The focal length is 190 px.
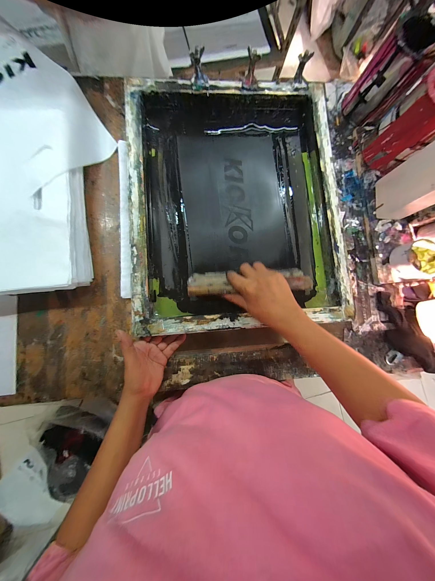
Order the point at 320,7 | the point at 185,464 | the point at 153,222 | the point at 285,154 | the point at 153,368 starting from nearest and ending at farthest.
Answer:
the point at 185,464 < the point at 153,368 < the point at 153,222 < the point at 285,154 < the point at 320,7

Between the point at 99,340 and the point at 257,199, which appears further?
the point at 257,199

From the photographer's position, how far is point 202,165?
45.4 centimetres

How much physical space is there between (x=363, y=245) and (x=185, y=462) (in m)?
0.558

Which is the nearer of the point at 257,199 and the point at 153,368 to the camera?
the point at 153,368

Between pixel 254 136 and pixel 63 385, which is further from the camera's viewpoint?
pixel 254 136

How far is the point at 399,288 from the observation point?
46.3 centimetres

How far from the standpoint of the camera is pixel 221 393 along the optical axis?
321mm

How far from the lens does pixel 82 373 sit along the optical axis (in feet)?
1.312

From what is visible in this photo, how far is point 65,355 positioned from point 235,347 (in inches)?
14.35

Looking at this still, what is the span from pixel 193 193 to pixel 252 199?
139 millimetres

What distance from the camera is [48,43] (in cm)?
44.3

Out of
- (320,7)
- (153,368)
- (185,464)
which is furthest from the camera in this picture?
(320,7)

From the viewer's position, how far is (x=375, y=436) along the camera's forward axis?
0.237 meters

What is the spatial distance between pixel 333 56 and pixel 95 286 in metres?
2.535

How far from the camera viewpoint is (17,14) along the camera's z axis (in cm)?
40.7

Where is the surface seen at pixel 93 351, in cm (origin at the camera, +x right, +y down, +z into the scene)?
(-26.3, 12.9, 40.4)

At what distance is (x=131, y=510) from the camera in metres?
0.177

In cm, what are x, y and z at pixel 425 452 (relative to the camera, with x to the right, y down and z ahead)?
(21.8, 17.0, 19.9)

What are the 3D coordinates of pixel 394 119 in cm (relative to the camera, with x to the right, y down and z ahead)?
(36.7, -35.3, 39.4)

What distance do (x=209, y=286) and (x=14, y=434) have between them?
1.599 metres

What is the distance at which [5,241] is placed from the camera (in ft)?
1.302

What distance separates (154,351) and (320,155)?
571 millimetres
